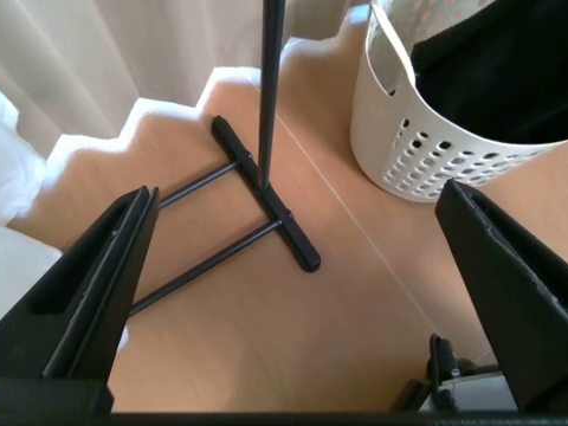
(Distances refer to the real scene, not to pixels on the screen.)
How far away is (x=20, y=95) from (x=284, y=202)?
1.767 ft

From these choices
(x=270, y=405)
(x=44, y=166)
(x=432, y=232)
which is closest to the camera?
(x=44, y=166)

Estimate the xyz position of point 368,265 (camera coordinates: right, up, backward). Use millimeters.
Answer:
(179, -111, -820)

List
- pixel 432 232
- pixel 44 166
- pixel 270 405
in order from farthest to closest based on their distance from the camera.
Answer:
pixel 432 232 → pixel 270 405 → pixel 44 166

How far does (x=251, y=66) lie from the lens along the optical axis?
0.953 m

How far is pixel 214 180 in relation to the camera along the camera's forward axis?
0.864 metres

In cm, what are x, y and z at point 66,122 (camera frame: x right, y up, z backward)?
(-43.4, 18.2, -75.0)

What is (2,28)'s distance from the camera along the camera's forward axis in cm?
52.2

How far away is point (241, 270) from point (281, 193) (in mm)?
194

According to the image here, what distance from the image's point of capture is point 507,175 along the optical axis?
3.013 ft

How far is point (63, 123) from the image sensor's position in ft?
2.470

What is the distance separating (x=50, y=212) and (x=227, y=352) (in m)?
0.490

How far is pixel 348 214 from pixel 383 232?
0.086 meters

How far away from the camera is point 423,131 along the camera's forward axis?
601mm

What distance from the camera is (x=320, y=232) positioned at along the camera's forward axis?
839 millimetres

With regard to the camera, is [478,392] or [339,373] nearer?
[478,392]

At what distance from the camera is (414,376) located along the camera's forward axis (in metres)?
0.748

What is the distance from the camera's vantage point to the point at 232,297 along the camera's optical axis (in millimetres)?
779

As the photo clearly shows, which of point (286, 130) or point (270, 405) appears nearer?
point (270, 405)

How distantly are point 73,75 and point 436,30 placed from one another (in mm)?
723

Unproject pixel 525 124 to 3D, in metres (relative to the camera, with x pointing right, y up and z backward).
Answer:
(0.385, 0.140, -0.621)

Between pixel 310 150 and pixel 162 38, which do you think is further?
pixel 310 150

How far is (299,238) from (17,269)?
20.18 inches
